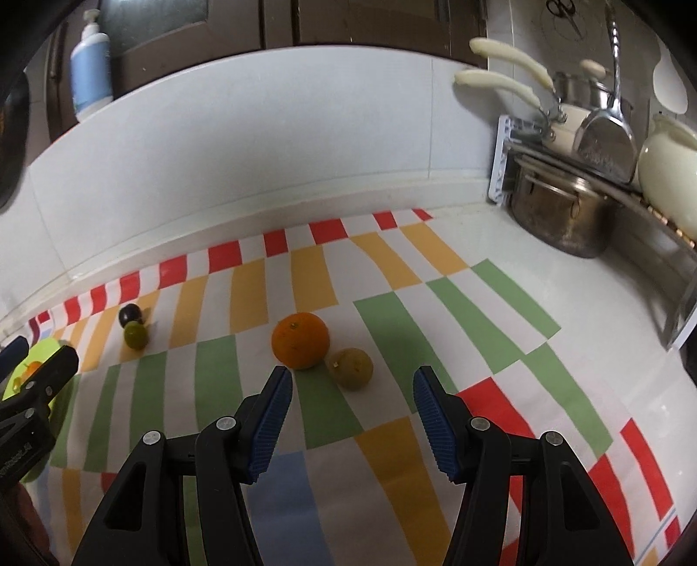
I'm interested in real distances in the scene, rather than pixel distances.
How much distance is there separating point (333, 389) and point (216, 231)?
248mm

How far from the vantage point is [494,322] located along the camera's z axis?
0.21 metres

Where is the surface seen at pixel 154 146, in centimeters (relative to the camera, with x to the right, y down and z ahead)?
(-23.1, -17.9, 21.0)

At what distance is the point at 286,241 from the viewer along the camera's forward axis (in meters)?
0.32

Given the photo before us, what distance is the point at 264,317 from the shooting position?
0.760 feet

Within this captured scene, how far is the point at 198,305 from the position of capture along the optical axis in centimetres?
24.7

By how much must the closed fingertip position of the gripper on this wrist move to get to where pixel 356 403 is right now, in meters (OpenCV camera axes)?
(0.001, 0.032, 0.039)

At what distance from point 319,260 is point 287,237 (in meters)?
0.06

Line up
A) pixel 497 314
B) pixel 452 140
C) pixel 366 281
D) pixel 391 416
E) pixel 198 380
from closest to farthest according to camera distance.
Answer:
1. pixel 391 416
2. pixel 198 380
3. pixel 497 314
4. pixel 366 281
5. pixel 452 140

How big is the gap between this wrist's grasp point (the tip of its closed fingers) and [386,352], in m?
0.07

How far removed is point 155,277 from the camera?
279 millimetres

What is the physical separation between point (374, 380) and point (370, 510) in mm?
90

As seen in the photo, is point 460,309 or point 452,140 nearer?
point 460,309

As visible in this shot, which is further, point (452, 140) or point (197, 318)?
point (452, 140)

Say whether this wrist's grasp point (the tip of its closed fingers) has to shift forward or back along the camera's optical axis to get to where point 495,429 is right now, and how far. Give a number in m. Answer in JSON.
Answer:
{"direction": "back", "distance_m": 0.060}

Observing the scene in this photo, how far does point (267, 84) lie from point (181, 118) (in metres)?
0.10

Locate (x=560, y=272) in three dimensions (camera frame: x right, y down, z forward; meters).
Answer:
(0.268, -0.035, 0.269)

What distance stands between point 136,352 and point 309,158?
29.9 centimetres

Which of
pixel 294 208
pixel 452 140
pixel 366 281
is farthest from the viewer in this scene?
pixel 452 140

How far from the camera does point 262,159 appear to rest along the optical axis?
28.0cm

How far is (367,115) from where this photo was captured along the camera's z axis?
286mm

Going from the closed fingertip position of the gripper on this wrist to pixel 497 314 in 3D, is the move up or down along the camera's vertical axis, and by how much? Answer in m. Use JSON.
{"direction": "up", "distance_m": 0.023}

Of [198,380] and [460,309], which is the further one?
[460,309]

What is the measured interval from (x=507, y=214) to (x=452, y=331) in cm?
30.8

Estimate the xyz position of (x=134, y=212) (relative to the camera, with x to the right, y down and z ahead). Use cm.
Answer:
(-27.8, -11.2, 24.5)

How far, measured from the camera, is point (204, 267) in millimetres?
292

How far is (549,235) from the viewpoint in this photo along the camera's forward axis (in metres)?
0.31
